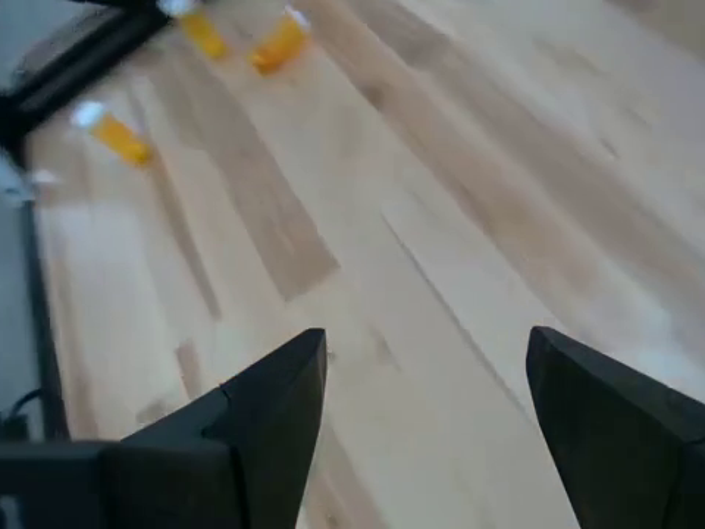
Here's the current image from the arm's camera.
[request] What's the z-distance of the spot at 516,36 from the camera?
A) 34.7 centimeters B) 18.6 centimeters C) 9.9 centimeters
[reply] A)
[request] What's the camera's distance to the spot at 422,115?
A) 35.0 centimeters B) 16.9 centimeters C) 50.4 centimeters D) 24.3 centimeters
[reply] A)
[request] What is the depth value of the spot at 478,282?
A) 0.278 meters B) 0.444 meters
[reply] A)
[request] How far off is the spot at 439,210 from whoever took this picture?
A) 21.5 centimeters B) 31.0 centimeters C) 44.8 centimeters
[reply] B)
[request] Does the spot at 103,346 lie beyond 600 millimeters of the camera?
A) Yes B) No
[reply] B)
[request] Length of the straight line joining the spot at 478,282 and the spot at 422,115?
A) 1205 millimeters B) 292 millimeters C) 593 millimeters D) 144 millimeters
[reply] D)
